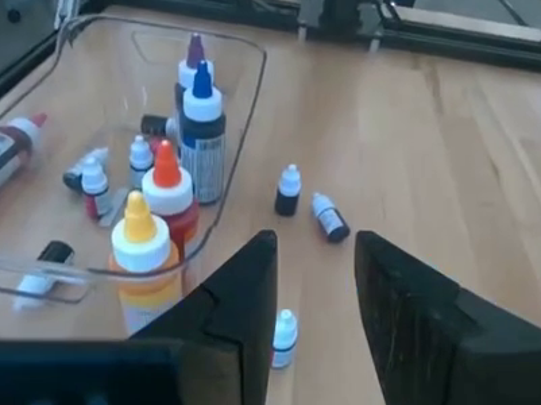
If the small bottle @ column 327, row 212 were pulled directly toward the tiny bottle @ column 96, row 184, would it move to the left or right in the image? Left
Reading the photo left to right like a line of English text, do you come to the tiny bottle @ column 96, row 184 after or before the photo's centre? Before
